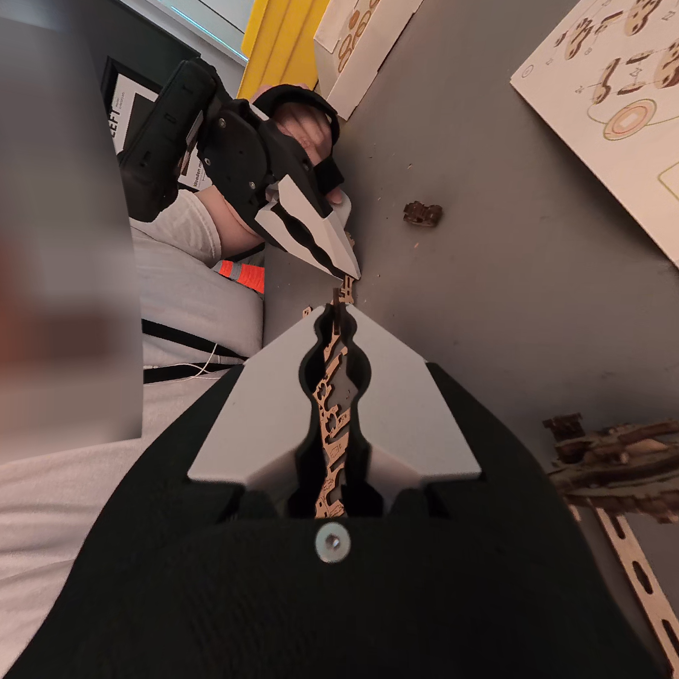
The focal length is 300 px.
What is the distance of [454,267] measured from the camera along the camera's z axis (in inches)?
7.48

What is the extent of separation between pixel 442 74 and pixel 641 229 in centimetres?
20.2

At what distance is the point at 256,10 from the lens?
52.0cm

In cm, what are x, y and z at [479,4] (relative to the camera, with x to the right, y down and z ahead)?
(10.0, -24.1, 21.1)

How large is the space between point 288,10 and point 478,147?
1.319ft

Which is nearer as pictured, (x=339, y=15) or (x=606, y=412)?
(x=606, y=412)

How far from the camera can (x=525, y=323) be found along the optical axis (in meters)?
0.149

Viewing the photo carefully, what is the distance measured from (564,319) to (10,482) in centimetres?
40.8

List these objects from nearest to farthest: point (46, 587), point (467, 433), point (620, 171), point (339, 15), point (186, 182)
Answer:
point (467, 433) → point (620, 171) → point (46, 587) → point (339, 15) → point (186, 182)

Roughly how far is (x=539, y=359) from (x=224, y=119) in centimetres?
24.1

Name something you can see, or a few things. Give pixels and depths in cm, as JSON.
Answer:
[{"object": "part-built model", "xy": [622, 462], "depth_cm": 8.1}, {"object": "box", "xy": [364, 36], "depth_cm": 28.7}, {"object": "tan fretted strip", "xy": [330, 419], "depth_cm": 27.0}, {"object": "slotted strip", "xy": [649, 595], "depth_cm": 9.8}]

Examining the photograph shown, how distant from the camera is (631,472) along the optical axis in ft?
0.258

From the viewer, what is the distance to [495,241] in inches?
6.70

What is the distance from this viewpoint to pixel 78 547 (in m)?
0.260

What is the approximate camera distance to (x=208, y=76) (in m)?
0.201

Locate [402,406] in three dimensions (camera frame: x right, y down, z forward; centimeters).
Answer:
(1.7, 1.8, 8.1)

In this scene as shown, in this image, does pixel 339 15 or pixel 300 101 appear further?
pixel 339 15

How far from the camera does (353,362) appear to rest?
103 millimetres
